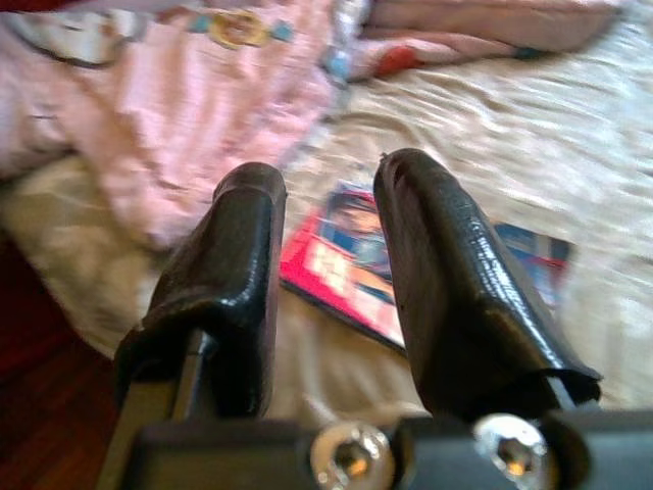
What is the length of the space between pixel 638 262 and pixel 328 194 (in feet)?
0.926

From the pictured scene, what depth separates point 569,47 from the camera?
0.581 m

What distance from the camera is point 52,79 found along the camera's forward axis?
46.6 centimetres

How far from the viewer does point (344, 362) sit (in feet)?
0.998

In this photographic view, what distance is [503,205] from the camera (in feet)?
1.307

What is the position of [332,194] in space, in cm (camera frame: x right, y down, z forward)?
(1.0, -4.6, 40.7)

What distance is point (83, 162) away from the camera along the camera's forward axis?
0.443 meters

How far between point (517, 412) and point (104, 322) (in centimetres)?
44.9

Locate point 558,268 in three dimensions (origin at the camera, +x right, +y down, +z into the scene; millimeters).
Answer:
(195, 23, 334)

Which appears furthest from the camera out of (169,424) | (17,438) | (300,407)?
(17,438)

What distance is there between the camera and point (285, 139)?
45.0 cm

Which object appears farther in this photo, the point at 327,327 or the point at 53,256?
the point at 53,256

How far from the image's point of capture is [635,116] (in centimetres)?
49.0

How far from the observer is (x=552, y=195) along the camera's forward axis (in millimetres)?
406

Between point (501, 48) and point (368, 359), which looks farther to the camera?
point (501, 48)

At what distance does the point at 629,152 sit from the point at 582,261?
18.7cm

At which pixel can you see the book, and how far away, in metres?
(346,255), 0.353 metres

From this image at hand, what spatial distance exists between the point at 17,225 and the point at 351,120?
0.401 meters
